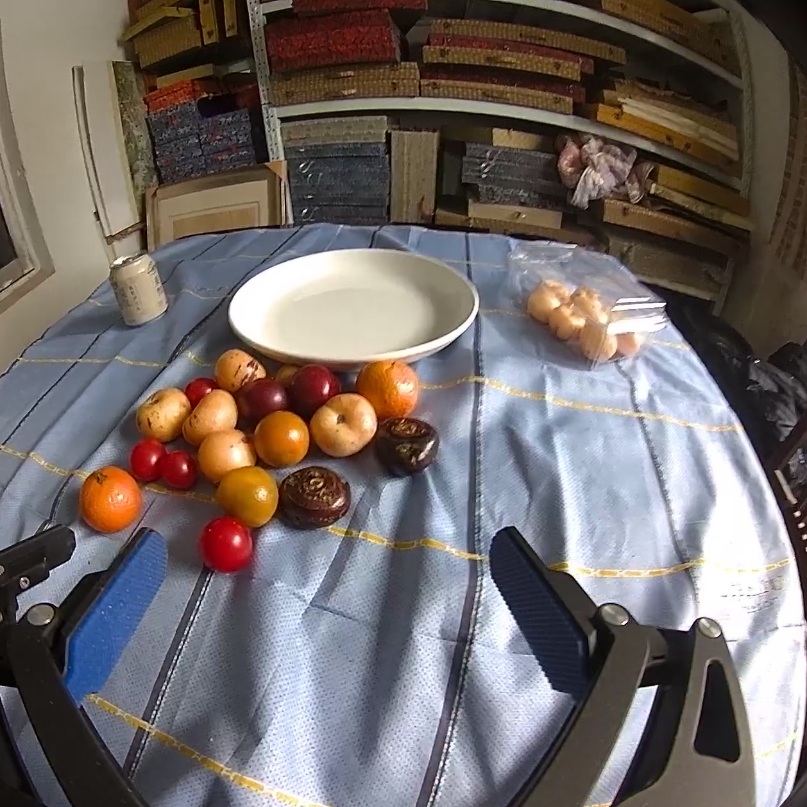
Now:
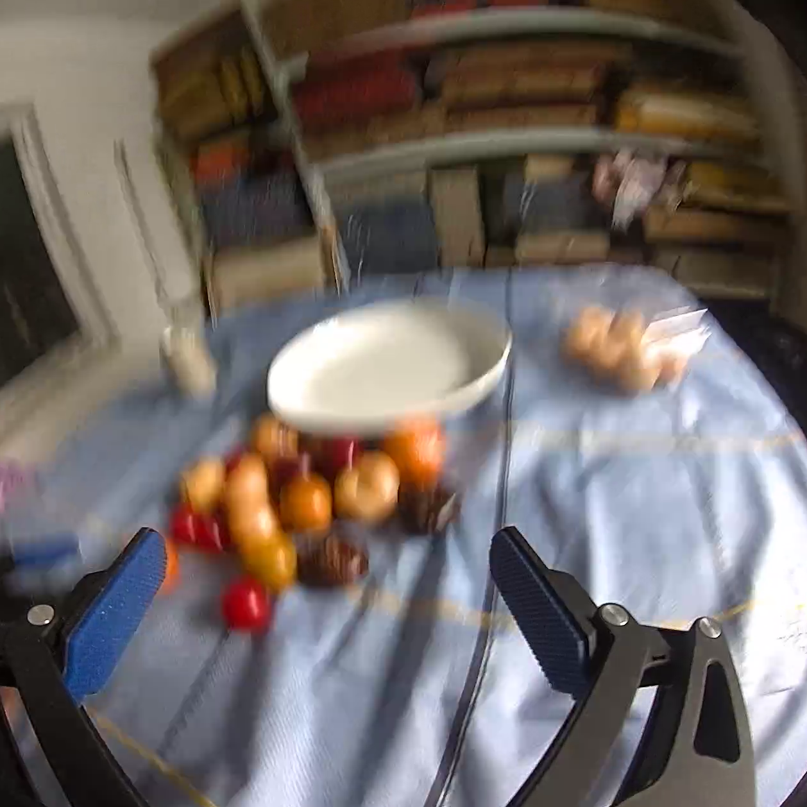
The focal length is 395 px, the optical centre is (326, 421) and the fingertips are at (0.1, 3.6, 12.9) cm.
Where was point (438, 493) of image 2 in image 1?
[415, 435]
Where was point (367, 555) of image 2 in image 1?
[347, 491]
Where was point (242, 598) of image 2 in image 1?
[221, 539]
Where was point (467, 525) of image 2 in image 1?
[445, 466]
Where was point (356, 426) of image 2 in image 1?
[330, 366]
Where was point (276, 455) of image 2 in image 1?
[246, 390]
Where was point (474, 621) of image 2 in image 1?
[462, 559]
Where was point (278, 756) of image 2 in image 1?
[283, 708]
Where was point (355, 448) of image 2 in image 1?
[330, 386]
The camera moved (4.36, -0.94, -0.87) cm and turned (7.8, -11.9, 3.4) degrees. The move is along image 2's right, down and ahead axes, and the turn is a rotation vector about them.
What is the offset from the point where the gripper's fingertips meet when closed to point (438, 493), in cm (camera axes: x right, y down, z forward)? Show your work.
Match in image 1: (415, 435)
Lens distortion: small
With the camera's turn undone = (415, 435) rotated by (-7.8, 11.9, -3.4) degrees = (511, 484)
Parallax in x = 511 - 438 = 73 px
Pixels from centre = 511 - 326 = 185 px
Depth = (focal length * move right - pixels from centre * move ahead) / parallax = (395 * 4.36 - 185 * (-0.87)) / 73 = (1722.2 - (-160.95)) / 73 = 1883.15 / 73 = 25.8 cm
Right of the camera ~ 7.6 cm
Down from the camera ~ 4.9 cm
From the fingertips = (right, down, depth) - fingertips = (7.6, 4.9, 25.8) - (0.1, 3.6, 12.9) = (7.5, 1.3, 12.9) cm
Would closing now pinch that exact spot? no
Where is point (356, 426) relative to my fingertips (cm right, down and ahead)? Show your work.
Match in image 1: (330, 366)
Lens distortion: small
With the camera's turn undone = (330, 366) rotated by (-7.8, 11.9, -3.4) degrees = (411, 417)
Parallax in x = 411 - 356 = 55 px
Pixels from centre = 411 - 326 = 85 px
Depth = (focal length * move right - pixels from centre * move ahead) / parallax = (395 * 4.36 - 85 * (-0.87)) / 55 = (1722.2 - (-73.95)) / 55 = 1796.15 / 55 = 32.7 cm
Right of the camera = (x - centre x) * depth / focal length = (356 - 326) * 32.7 / 395 = 2.5 cm
Down from the camera = (y - centre y) * depth / focal length = (426 - 421) * 32.7 / 395 = 0.4 cm
From the fingertips = (right, down, depth) - fingertips = (2.5, 0.4, 32.7) - (0.1, 3.6, 12.9) = (2.4, -3.2, 19.8) cm
Would closing now pinch that exact spot? no
